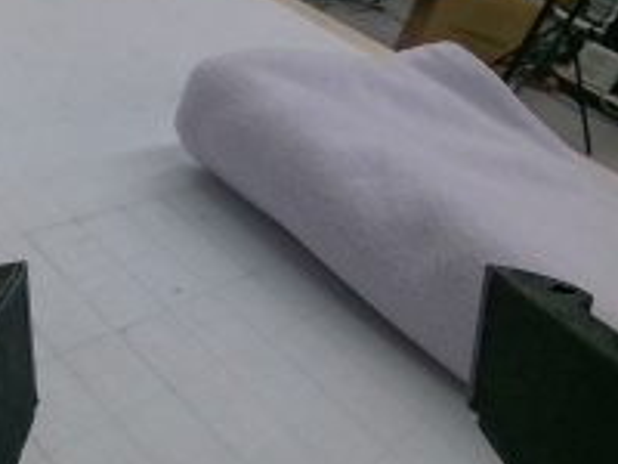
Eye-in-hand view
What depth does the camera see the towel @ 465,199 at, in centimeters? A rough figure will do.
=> 22 cm.
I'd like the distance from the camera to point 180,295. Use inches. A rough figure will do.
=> 8 in.
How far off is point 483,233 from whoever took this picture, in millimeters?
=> 207 mm.
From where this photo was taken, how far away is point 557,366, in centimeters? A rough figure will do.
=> 9 cm.
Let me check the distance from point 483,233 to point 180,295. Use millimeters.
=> 91 mm.
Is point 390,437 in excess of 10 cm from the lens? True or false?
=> True.
